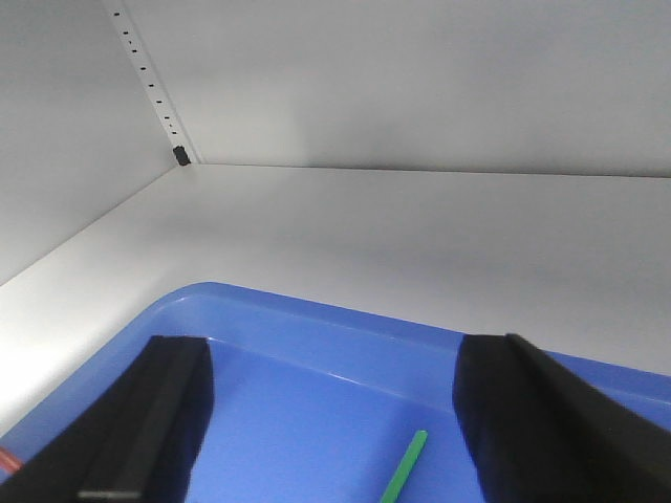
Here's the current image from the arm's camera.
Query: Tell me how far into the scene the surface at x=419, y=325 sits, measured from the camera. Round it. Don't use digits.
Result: twenty-six centimetres
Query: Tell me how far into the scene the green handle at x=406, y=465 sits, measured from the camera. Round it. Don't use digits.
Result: twenty-three centimetres
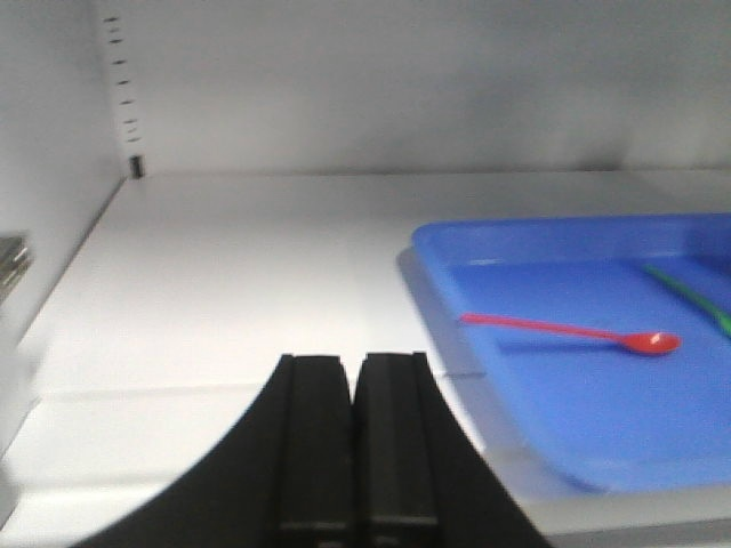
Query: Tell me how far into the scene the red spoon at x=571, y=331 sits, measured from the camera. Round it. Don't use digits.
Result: thirty-five centimetres
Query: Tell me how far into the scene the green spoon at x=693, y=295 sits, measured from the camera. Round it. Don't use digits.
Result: forty-one centimetres
